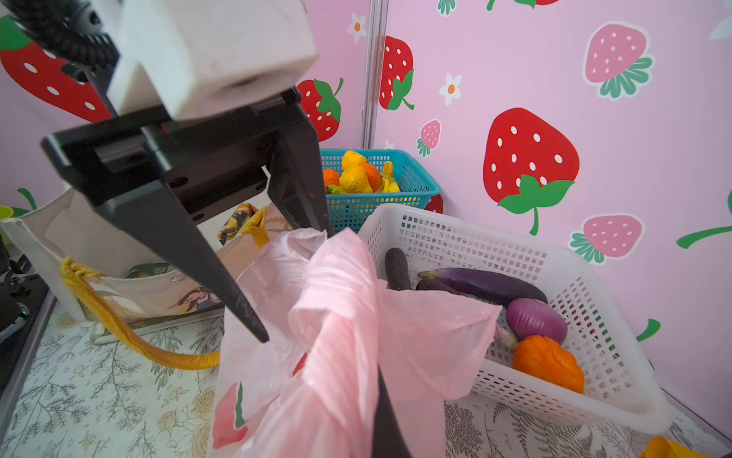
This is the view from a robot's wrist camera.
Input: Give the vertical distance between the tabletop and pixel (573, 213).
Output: Its height is 146 millimetres.
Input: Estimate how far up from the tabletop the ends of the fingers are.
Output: The tips are 252 millimetres up.
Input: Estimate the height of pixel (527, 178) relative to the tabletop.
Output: It's 166 millimetres up.
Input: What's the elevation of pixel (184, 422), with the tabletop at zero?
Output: Its height is 0 millimetres.
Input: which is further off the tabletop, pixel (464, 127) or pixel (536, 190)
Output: It's pixel (464, 127).
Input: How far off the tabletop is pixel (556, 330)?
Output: Its height is 63 millimetres.
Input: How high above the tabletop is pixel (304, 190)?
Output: It's 283 millimetres up.
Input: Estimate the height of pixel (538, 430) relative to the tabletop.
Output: It's 0 millimetres up.
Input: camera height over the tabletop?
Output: The camera is at 346 millimetres.
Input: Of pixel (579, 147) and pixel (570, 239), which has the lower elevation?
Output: It's pixel (570, 239).
